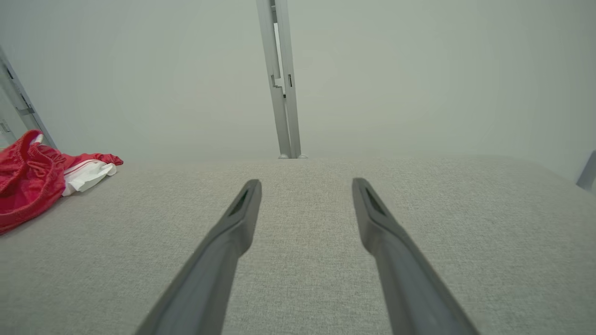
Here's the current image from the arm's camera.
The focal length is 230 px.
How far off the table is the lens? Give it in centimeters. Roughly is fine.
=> 20
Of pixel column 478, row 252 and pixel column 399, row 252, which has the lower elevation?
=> pixel column 478, row 252
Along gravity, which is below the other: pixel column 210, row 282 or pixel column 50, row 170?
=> pixel column 50, row 170
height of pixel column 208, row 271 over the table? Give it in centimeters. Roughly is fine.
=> 15
